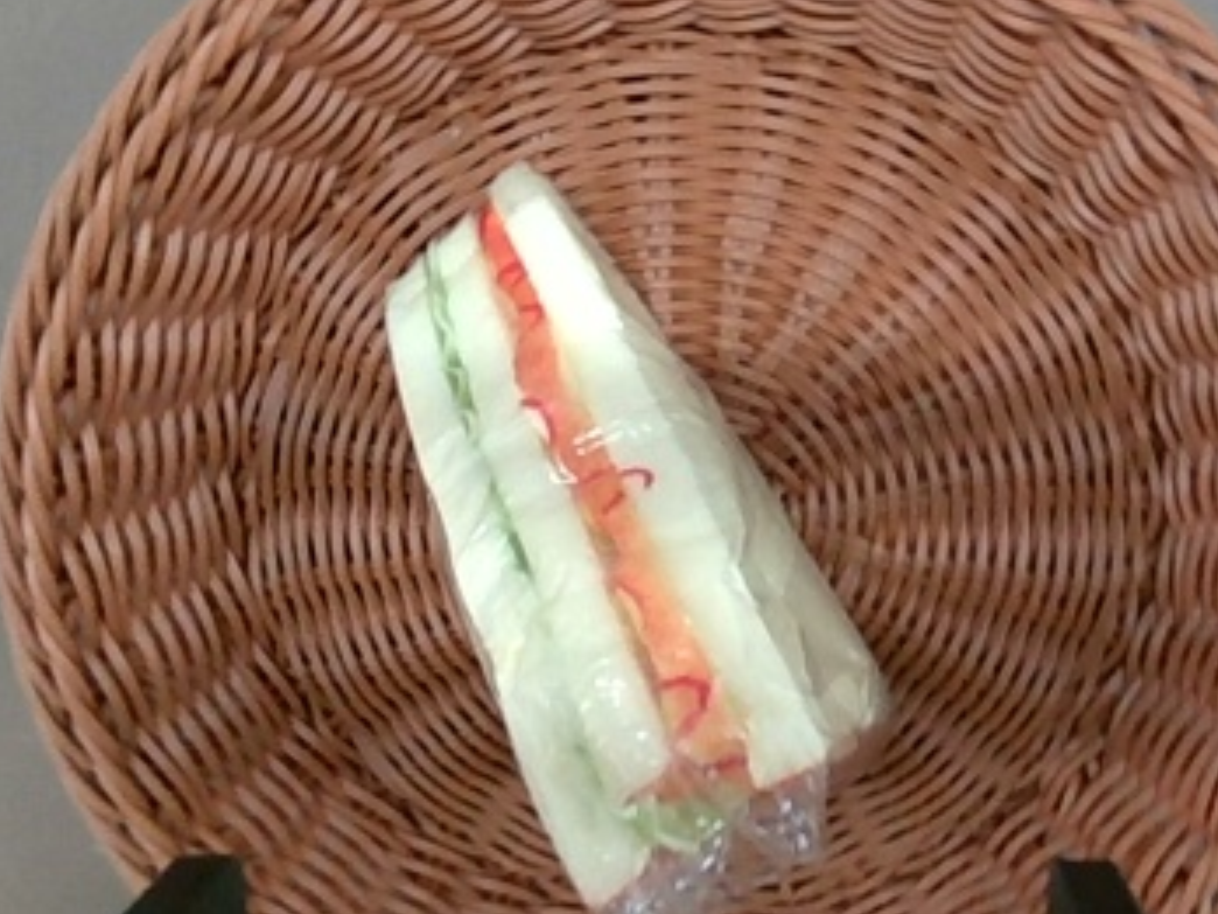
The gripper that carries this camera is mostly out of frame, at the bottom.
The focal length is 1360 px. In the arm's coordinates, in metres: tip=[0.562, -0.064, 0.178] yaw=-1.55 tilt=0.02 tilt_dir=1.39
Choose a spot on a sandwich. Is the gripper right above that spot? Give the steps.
Sandwich: pixel (628, 551)
Spot straight below the gripper: (687, 723)
Error right in the image ≈ -0.012 m
Error up in the image ≈ 0.022 m
Image right, in the arm's axes = (cos(yaw), sin(yaw)) = (cos(-1.55), sin(-1.55)) = (0.021, -1.000)
Image up, in the arm's axes = (-sin(yaw), cos(yaw)) = (1.000, 0.021)
Move = error right × image right + error up × image up = -0.012 × (0.021, -1.000) + 0.022 × (1.000, 0.021) = (0.022, 0.012) m
New position = tip + move = (0.562, -0.064) + (0.022, 0.012) = (0.584, -0.052) m
Length of the move = √(0.022² + 0.012²) = 0.025 m
Lined up (within 0.02 m)? 0.025 ≥ 0.02, so no
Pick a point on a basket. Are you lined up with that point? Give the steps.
Basket: pixel (1100, 218)
Spot straight below the gripper: (687, 723)
Error right in the image ≈ 0.086 m
Error up in the image ≈ 0.078 m
Image right, in the arm's axes = (cos(yaw), sin(yaw)) = (cos(-1.55), sin(-1.55)) = (0.021, -1.000)
Image up, in the arm's axes = (-sin(yaw), cos(yaw)) = (1.000, 0.021)
Move = error right × image right + error up × image up = 0.086 × (0.021, -1.000) + 0.078 × (1.000, 0.021) = (0.080, -0.084) m
New position = tip + move = (0.562, -0.064) + (0.080, -0.084) = (0.642, -0.148) m
Length of the move = √(0.080² + (-0.084)²) = 0.116 m
Lined up (within 0.02 m)? 0.116 ≥ 0.02, so no
